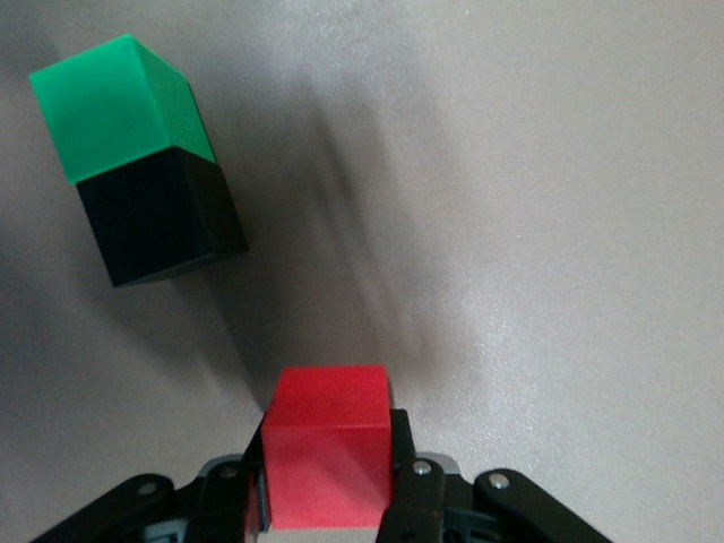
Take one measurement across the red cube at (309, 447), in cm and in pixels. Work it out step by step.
Physical span ≈ 3.5 cm
Edges: (263, 449), (391, 445)
Span in pixels = √((391 - 263)² + (449 - 445)²) = 128 px
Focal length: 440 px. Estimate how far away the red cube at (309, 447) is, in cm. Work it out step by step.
Distance = focal length · physical span / span in pixels = 440 · 3.5 / 128 = 12.0 cm
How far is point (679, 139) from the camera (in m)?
0.154
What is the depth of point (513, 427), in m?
0.165
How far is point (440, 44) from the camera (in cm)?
15.6
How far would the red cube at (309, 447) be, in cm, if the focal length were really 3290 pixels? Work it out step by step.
Distance = focal length · physical span / span in pixels = 3290 · 3.5 / 128 = 90.0 cm
